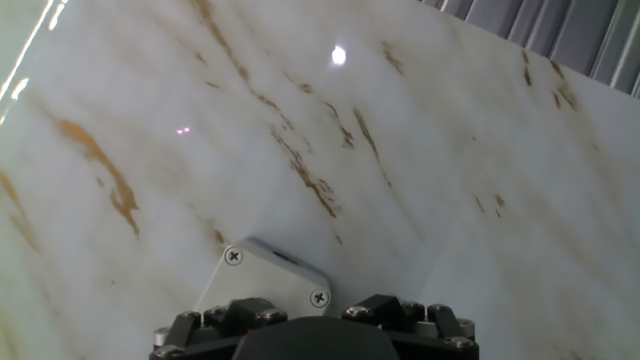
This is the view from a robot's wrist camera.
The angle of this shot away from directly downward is 5 degrees.
